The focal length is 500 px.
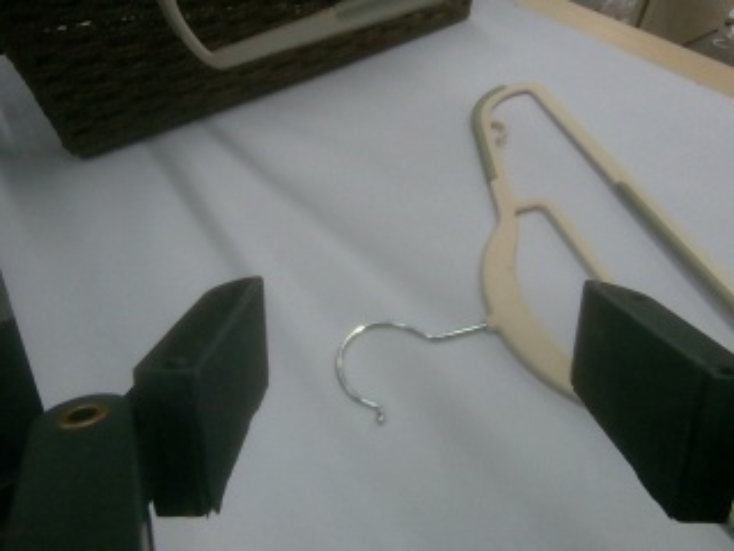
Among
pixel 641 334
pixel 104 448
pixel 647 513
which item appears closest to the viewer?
pixel 104 448

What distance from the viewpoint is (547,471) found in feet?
0.682

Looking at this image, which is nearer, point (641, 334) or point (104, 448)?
point (104, 448)

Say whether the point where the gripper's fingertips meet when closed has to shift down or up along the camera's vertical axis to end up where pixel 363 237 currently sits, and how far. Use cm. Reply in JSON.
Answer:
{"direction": "up", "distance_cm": 2.9}

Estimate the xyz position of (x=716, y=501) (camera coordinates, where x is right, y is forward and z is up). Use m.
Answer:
(0.051, 0.072, -0.033)

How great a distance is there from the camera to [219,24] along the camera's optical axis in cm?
34.5

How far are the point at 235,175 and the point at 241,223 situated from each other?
0.048 meters

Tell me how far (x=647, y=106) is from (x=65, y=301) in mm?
422

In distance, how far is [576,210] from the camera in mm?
308

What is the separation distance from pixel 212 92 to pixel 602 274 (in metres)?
0.296

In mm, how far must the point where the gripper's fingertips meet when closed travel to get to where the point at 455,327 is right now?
148

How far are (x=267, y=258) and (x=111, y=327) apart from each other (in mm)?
88

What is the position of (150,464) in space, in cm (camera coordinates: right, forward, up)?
(-3.1, 7.1, -2.7)

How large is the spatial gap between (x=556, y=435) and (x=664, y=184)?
7.87 inches

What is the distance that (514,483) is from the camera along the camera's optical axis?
0.673ft

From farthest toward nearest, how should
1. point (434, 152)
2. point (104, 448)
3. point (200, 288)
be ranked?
1. point (434, 152)
2. point (200, 288)
3. point (104, 448)

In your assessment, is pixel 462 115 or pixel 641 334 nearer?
pixel 641 334

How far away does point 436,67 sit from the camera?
16.79 inches

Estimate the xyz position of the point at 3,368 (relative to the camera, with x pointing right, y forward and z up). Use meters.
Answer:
(-0.239, 0.330, -0.061)

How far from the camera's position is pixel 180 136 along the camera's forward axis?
36.7 centimetres

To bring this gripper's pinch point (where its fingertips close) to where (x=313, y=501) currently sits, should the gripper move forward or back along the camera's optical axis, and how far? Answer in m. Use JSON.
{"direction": "forward", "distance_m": 0.090}

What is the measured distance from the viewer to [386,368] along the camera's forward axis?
0.789ft

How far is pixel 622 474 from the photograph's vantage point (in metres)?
0.206

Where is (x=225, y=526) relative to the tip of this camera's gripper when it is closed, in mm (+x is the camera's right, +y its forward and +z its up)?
(-66, 85, -93)

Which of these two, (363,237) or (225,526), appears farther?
(363,237)

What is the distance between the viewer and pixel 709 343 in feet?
0.246

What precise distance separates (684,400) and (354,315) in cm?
19.7
